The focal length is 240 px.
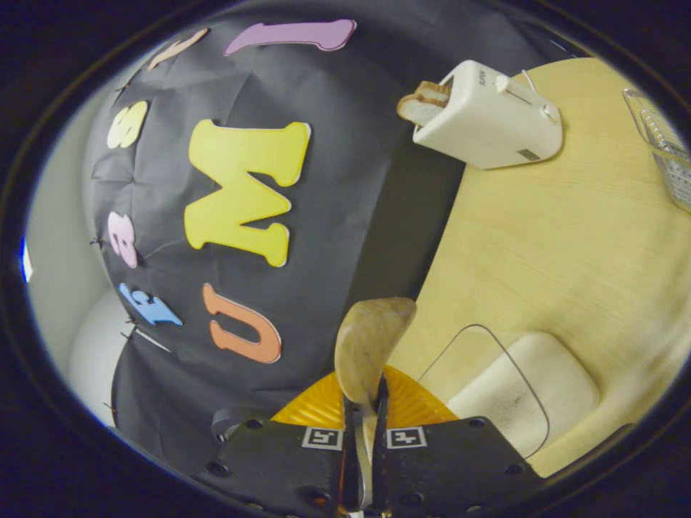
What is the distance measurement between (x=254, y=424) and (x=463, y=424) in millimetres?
75

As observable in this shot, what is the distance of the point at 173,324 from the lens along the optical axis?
760 mm

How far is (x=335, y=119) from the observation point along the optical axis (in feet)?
1.296

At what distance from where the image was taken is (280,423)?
63mm

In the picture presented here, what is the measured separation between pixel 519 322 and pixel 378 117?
1.540 ft

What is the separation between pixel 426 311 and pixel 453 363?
18.4 cm

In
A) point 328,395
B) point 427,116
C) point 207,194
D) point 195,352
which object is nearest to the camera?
point 328,395

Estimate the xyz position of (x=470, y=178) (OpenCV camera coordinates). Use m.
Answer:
(0.266, -0.206, 0.439)

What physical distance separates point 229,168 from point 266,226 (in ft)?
0.606

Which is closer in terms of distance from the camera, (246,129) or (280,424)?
(280,424)

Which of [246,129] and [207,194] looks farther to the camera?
[207,194]

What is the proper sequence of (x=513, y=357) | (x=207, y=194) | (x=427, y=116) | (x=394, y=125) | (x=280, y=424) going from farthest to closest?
(x=207, y=194) → (x=394, y=125) → (x=427, y=116) → (x=513, y=357) → (x=280, y=424)

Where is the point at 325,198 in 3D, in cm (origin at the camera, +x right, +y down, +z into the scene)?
(-4.2, -14.5, 48.7)

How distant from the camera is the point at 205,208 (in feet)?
1.673

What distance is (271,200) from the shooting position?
0.494 m

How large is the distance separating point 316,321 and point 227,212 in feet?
1.350

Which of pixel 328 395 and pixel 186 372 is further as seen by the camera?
pixel 186 372

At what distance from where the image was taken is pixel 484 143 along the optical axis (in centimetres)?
26.7

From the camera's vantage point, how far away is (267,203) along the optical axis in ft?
1.634

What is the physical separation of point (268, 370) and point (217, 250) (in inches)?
22.02

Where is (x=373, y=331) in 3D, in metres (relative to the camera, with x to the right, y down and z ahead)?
(0.012, 0.034, 0.095)

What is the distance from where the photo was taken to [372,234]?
52.0 cm

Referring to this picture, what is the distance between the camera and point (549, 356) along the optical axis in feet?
0.495
